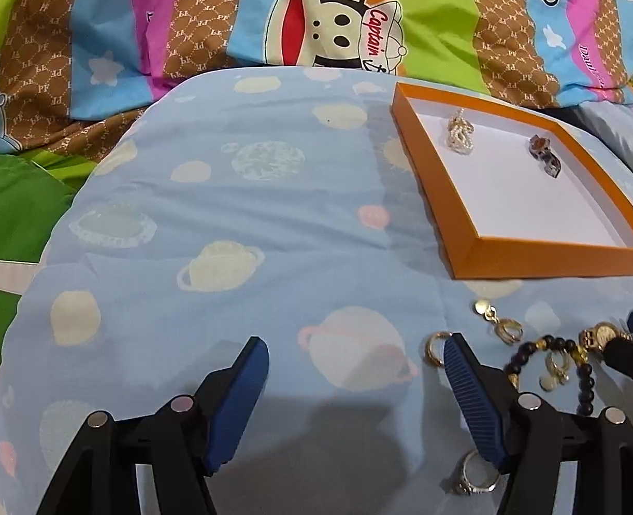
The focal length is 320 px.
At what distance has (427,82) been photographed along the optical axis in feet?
1.168

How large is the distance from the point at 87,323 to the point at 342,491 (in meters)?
0.142

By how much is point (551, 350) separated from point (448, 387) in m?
0.068

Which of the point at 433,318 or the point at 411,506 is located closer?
the point at 411,506

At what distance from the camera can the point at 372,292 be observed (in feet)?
0.504

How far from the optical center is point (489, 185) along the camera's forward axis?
21.6 cm

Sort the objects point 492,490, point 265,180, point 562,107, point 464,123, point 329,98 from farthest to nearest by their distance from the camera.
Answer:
point 562,107 > point 329,98 > point 464,123 > point 265,180 > point 492,490

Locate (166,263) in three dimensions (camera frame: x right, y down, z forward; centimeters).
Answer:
(-8.1, 0.3, 15.7)

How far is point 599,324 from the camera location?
131 millimetres

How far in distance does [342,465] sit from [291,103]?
11.23 inches

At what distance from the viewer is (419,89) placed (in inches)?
10.53

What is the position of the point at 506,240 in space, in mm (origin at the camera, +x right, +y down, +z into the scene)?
(90, -8, 133)

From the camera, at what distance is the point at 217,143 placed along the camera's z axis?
0.229 metres

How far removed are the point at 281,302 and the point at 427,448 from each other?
0.092 metres

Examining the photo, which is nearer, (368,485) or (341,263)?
(368,485)

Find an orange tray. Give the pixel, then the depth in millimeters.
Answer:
[551,258], 143 millimeters

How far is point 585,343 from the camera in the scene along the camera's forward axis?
5.08 inches

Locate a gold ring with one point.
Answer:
[436, 348]

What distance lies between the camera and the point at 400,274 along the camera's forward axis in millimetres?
161

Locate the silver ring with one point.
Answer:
(475, 479)
